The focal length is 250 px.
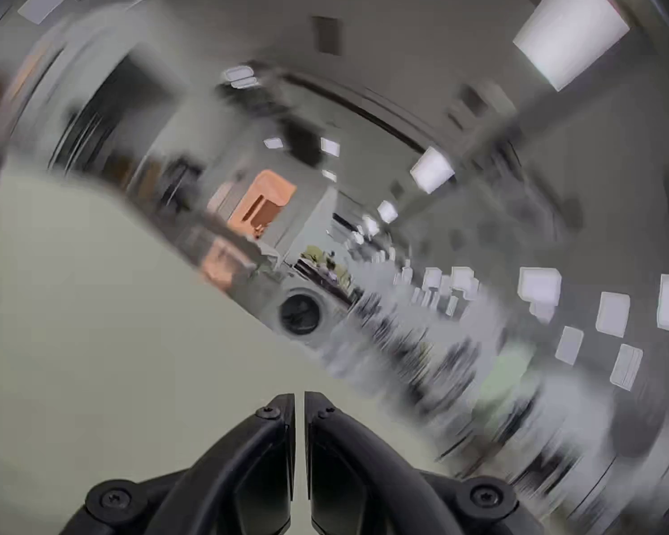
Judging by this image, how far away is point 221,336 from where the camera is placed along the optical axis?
23.93 inches

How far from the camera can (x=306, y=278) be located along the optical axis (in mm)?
2054

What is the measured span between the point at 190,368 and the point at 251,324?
440 mm

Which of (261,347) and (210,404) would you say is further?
(261,347)

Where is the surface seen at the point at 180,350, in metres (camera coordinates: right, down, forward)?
(-0.302, 0.162, 0.421)

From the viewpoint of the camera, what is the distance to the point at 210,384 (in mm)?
412

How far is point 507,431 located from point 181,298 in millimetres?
4690

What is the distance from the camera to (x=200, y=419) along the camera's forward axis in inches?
12.38

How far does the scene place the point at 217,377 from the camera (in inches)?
17.69

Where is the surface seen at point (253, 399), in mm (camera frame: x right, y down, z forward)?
(-170, 284, 481)

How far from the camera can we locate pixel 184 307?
573mm

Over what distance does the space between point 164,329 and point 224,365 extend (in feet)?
0.522

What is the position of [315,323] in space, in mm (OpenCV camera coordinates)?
(-154, 476, 2117)

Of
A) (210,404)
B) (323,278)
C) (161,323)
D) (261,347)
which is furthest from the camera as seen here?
(323,278)

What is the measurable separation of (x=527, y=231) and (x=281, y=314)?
3.816 m

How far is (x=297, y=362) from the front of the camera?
875 millimetres

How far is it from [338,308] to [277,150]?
4.365 meters

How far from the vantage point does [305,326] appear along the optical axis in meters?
2.154

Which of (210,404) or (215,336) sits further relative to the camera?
(215,336)

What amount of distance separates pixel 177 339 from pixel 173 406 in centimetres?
18.2

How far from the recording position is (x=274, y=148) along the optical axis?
5.090 metres

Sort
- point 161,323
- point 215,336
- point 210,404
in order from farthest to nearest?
point 215,336
point 161,323
point 210,404

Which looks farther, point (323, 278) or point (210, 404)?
point (323, 278)
